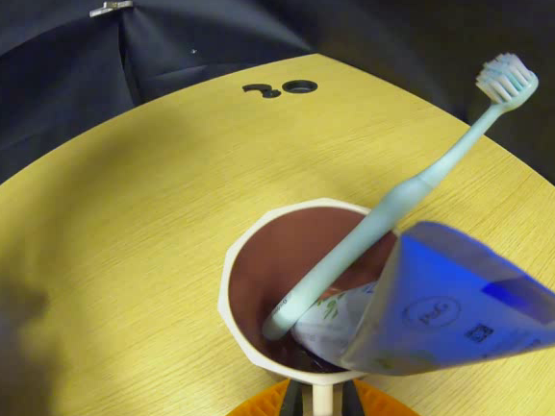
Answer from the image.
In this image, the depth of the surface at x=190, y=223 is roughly 29 centimeters.
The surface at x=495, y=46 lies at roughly 22 centimeters from the camera.
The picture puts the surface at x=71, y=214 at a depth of 32 centimeters.
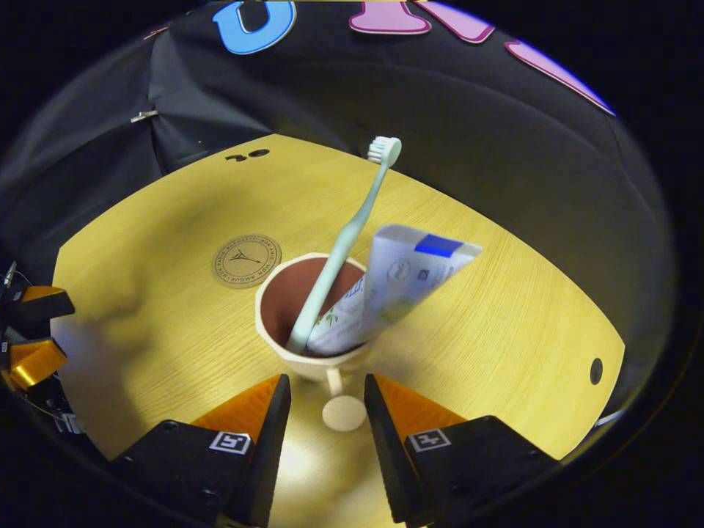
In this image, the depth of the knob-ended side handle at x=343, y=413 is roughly 9 centimeters.
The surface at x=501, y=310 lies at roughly 24 centimeters from the camera.
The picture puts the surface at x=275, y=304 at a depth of 15 centimeters.
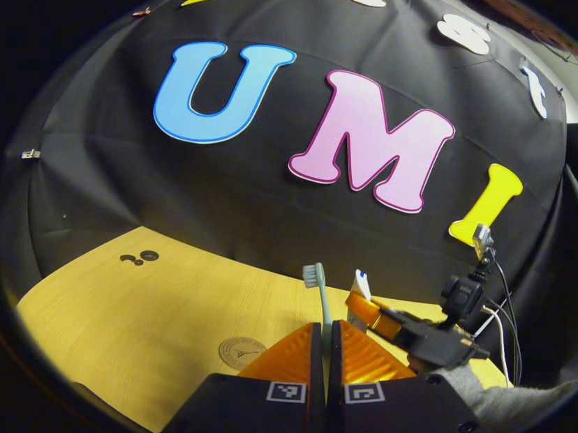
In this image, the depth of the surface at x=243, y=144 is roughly 48 centimeters.
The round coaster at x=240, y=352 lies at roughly 33 centimeters from the camera.
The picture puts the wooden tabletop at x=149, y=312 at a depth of 34 centimeters.
